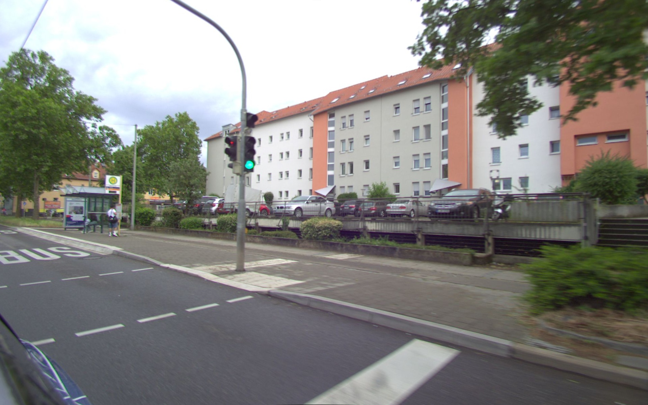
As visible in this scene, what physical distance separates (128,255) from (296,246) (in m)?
6.90

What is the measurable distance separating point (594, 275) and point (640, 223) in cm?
520

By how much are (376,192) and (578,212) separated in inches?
929

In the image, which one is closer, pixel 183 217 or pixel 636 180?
pixel 636 180

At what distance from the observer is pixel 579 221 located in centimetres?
1002

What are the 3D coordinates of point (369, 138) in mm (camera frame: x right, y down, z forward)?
(5468, -6669, 36557)

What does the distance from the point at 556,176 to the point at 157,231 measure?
3075 cm

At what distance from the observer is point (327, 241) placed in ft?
47.2

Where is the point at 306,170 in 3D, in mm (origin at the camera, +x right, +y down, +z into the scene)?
(-1618, -3874, 43932)

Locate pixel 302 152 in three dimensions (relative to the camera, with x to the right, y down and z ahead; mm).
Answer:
(-2210, -6312, 44508)

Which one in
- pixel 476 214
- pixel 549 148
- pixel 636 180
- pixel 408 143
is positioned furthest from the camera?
pixel 408 143

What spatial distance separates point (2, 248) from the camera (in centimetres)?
1360

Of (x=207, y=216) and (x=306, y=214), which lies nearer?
(x=306, y=214)

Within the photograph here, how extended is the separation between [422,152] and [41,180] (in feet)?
108

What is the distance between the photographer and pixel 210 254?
11.4 meters

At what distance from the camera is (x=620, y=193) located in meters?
15.1

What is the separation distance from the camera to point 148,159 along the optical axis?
52239 millimetres

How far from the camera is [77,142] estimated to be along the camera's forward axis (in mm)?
33056

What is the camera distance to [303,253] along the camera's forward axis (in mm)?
13392

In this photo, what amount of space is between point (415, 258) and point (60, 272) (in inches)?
398

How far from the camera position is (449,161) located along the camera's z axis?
30.4m

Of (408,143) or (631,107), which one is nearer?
(631,107)

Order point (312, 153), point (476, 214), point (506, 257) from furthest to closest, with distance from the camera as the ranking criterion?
point (312, 153), point (476, 214), point (506, 257)
